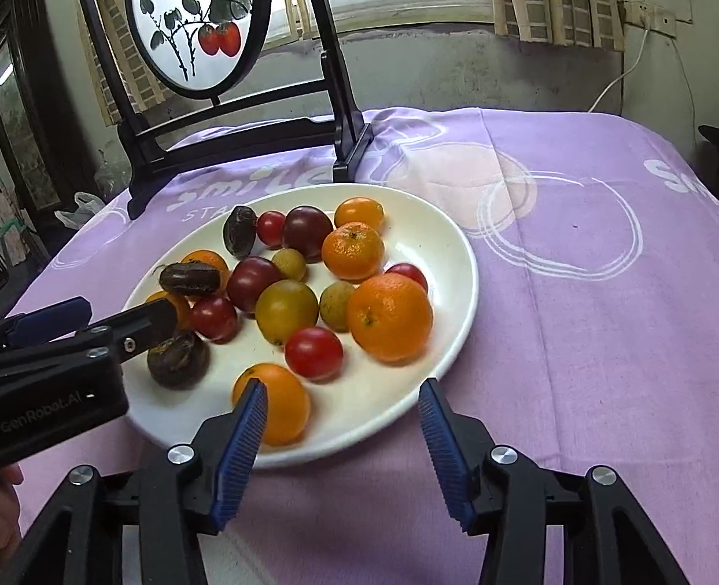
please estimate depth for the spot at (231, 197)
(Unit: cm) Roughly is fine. 39
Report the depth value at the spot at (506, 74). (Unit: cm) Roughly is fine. 79
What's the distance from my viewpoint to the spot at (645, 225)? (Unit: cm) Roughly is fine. 23
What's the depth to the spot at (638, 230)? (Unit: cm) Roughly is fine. 23
